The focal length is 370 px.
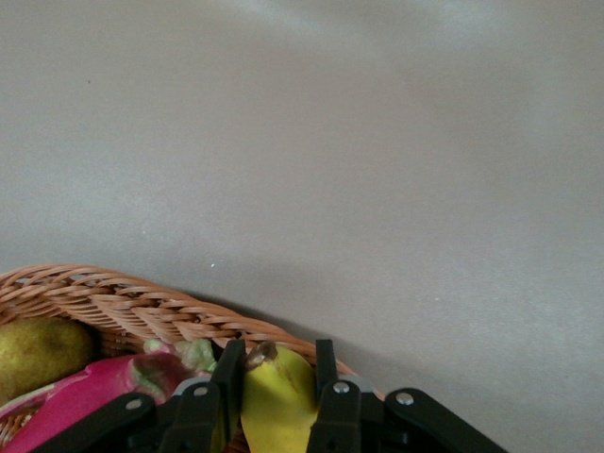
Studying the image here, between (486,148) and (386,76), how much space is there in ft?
0.28

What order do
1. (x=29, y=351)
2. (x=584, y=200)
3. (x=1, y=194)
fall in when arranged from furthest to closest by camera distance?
1. (x=1, y=194)
2. (x=584, y=200)
3. (x=29, y=351)

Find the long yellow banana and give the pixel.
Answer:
[278, 397]

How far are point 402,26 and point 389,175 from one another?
0.12m

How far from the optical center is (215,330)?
0.18 m

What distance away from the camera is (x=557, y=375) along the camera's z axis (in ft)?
0.70

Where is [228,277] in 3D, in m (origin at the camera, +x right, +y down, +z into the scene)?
(-0.052, 0.034, 0.250)

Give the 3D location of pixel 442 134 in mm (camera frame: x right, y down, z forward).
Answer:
(94, -64, 248)

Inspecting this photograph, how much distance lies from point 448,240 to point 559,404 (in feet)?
0.37

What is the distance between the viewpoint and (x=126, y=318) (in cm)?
20.8

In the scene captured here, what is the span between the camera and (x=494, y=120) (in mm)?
245

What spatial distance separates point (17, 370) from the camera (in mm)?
187

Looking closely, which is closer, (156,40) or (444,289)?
(444,289)

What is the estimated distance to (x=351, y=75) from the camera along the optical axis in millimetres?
266

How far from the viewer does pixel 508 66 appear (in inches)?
9.86

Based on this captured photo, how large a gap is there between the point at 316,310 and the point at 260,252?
0.179ft

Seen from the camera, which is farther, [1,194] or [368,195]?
[1,194]

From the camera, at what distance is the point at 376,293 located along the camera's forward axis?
23.5 centimetres
